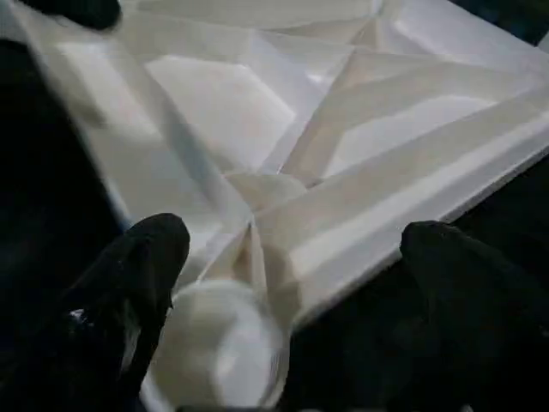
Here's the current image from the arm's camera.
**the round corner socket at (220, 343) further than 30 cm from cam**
no

